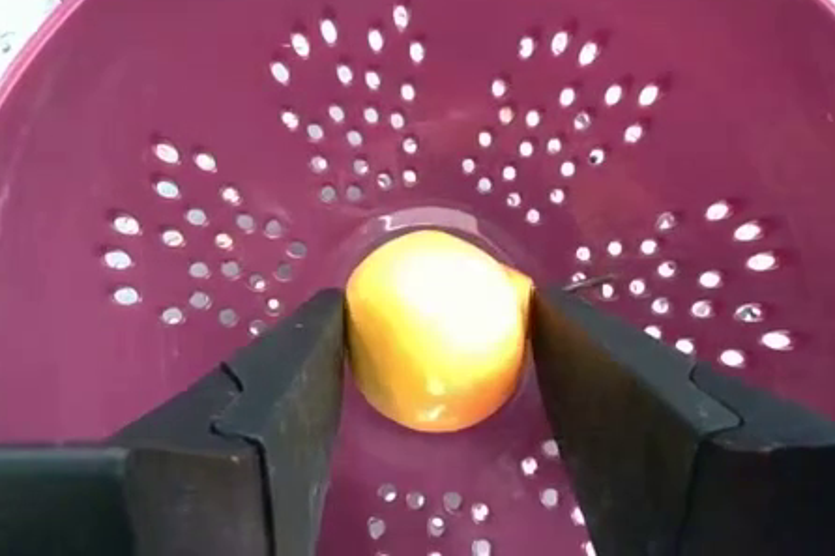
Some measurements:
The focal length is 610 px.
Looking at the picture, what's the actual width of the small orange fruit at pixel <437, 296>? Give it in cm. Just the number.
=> 2.8
